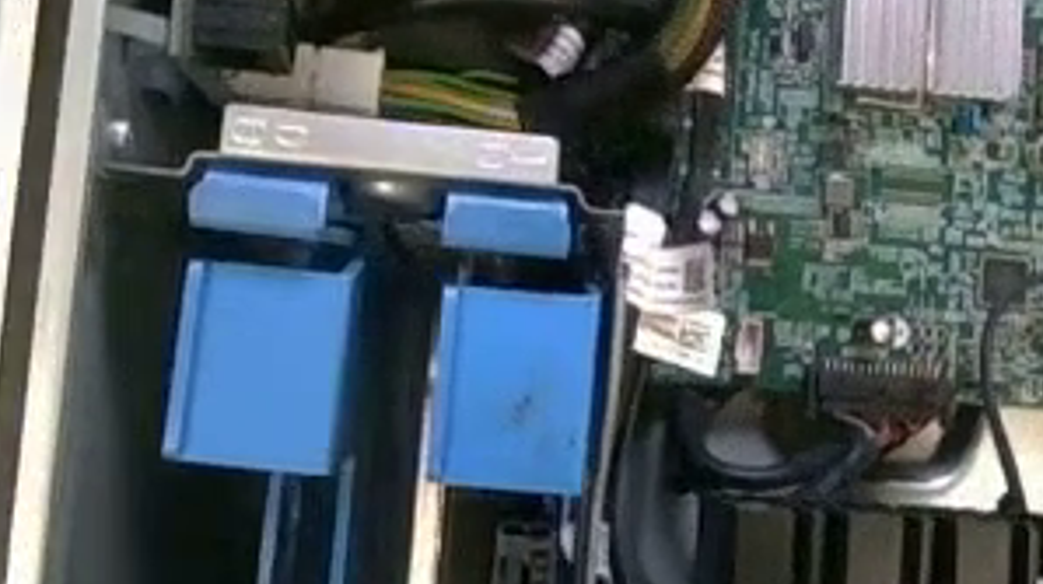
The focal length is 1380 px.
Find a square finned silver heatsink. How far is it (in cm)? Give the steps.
Position in the image: (929, 12)
Endpoints: (841, 6), (1023, 6)
Size in pixels = 1023 − 841 = 182 px
Actual size ≈ 4.4 cm
Depth = focal length × actual size ÷ size in pixels = 1380 × 4.4 ÷ 182 = 33.4 cm
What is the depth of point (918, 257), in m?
0.325
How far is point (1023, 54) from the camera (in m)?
0.329
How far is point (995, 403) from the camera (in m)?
0.297
